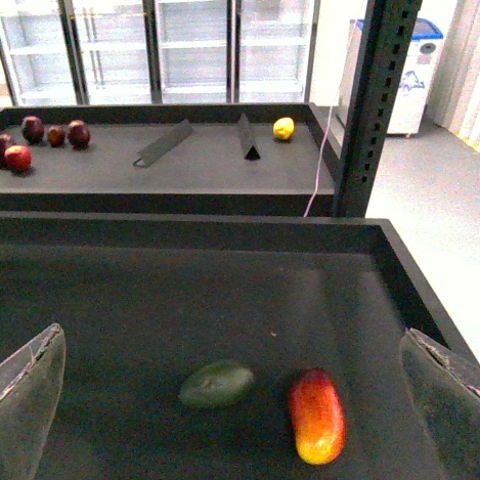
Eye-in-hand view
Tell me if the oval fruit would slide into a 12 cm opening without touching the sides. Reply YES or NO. YES
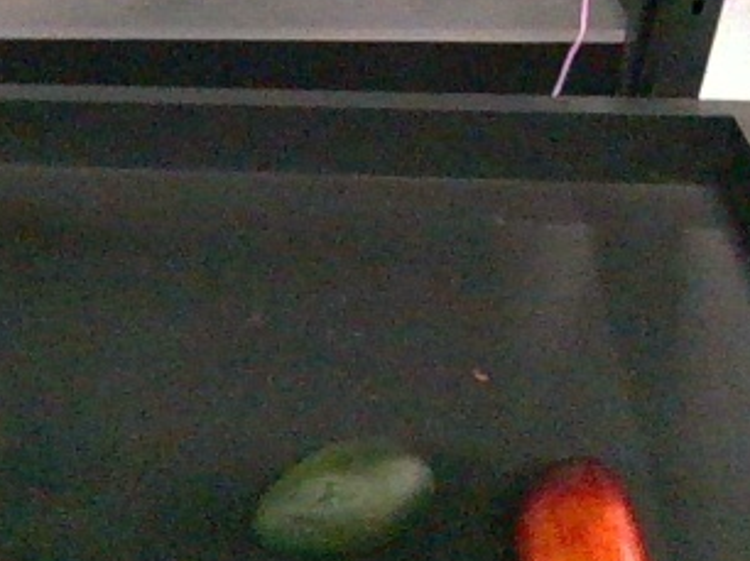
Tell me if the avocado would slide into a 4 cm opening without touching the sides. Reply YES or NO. NO
